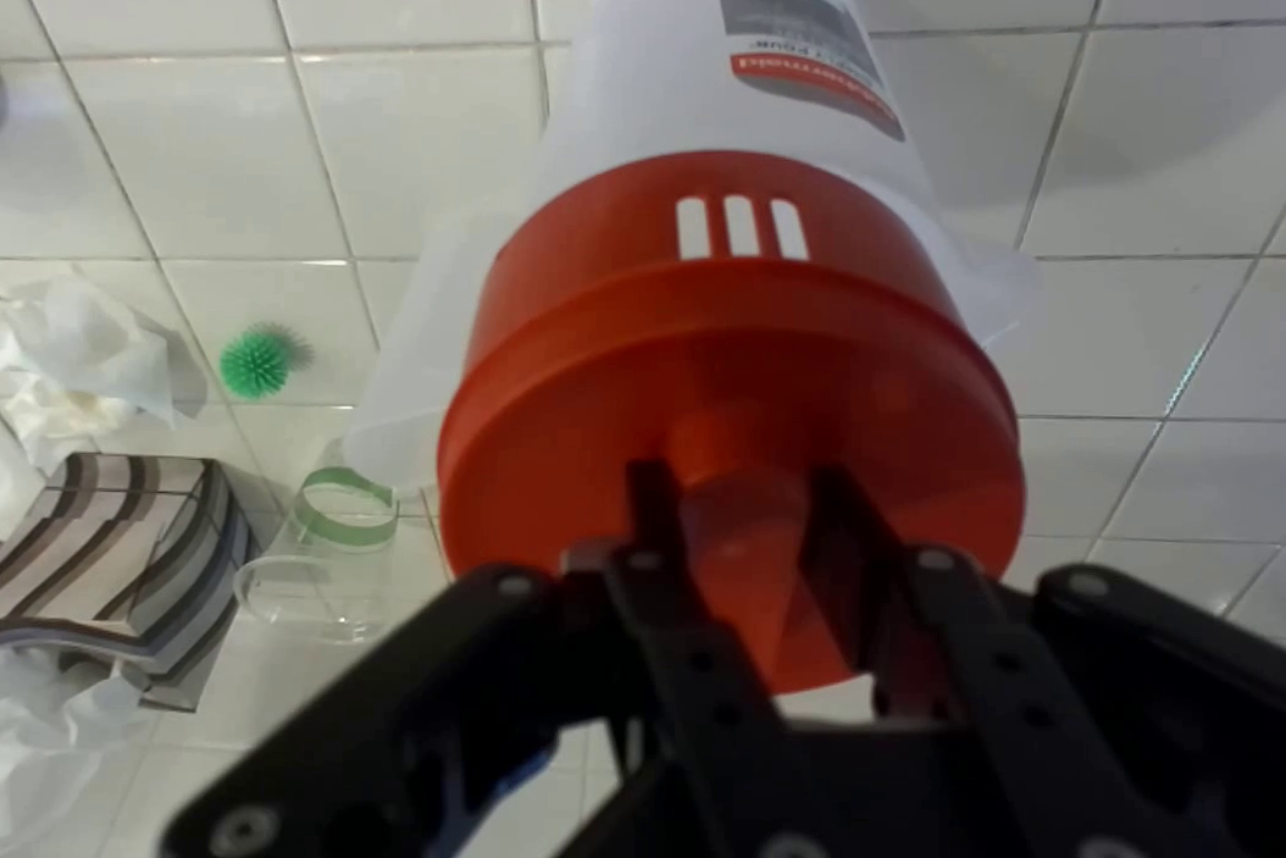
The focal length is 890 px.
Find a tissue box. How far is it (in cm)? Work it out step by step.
Pixel: (107, 581)
Edges: (83, 649), (155, 457)
Size in the image = sqrt((155 - 83)^2 + (649 - 457)^2) = 205 px
Actual size: about 13.4 cm
Depth = focal length * actual size / size in the image = 890 * 13.4 / 205 = 58.2 cm
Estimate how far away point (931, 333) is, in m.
0.153
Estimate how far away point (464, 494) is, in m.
0.165
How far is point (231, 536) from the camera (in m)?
0.635
